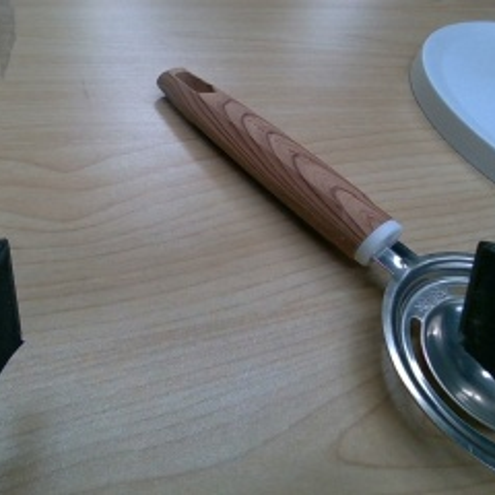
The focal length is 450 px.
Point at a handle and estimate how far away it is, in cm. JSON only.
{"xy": [293, 174], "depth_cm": 15.7}
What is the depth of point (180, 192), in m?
0.167
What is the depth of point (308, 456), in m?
0.113
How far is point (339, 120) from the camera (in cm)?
21.6
